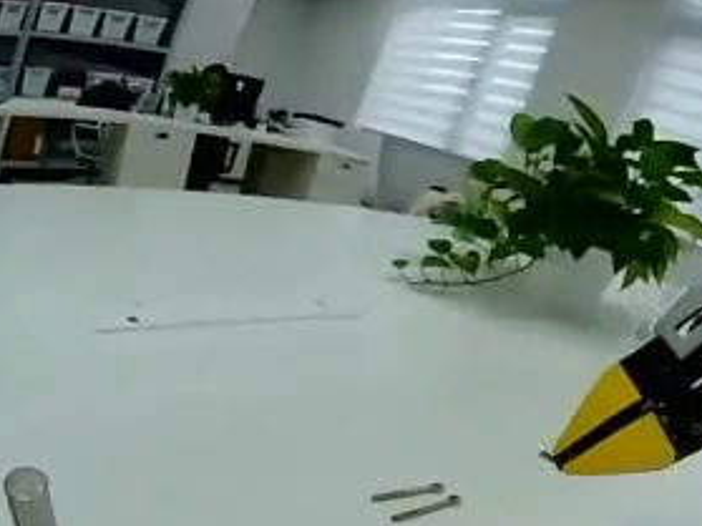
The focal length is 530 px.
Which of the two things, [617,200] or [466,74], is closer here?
[617,200]

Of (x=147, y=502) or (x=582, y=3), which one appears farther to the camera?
(x=582, y=3)

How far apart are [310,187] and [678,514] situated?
298.0cm

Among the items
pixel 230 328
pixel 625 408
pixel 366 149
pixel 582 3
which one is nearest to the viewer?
pixel 625 408

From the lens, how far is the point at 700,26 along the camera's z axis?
2132mm

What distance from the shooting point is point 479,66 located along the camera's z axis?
3328 millimetres

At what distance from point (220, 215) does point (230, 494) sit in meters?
0.678

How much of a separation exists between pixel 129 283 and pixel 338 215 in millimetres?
672

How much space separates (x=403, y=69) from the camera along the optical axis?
393.9cm

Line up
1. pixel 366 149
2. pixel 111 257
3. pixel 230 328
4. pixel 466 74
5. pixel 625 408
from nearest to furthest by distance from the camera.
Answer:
pixel 625 408 → pixel 230 328 → pixel 111 257 → pixel 466 74 → pixel 366 149

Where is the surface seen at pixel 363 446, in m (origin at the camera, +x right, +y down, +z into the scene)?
(0.005, 0.122, 0.347)

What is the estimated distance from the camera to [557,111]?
9.087 ft

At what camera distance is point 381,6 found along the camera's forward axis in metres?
4.371

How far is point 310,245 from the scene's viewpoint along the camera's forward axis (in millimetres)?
849

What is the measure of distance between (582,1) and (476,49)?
2.661 feet

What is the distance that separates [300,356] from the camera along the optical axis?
0.464 m

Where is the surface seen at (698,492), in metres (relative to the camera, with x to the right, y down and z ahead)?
(0.290, 0.194, 0.354)

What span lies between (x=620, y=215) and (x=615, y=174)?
0.078 meters

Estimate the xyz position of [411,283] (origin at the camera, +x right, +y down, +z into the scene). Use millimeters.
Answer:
(88, 29, 773)

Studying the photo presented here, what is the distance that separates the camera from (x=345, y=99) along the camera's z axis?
4.488 metres

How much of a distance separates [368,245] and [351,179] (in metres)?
2.385

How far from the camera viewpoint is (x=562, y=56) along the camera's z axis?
2.790 meters

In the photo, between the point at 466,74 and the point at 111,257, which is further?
the point at 466,74
